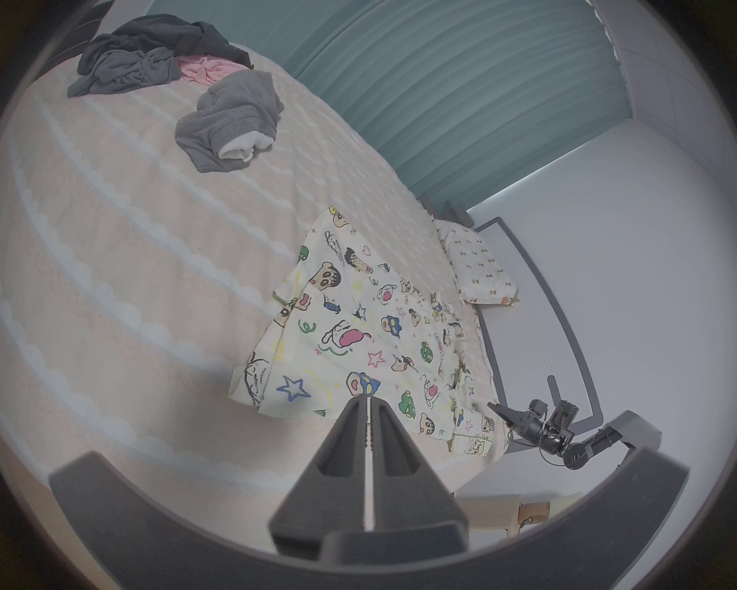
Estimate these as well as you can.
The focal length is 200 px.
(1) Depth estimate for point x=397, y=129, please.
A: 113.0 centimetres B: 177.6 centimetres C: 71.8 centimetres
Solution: A
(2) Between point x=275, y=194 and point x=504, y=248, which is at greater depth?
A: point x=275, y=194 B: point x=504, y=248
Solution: B
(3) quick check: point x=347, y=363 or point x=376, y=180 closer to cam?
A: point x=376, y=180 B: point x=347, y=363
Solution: B
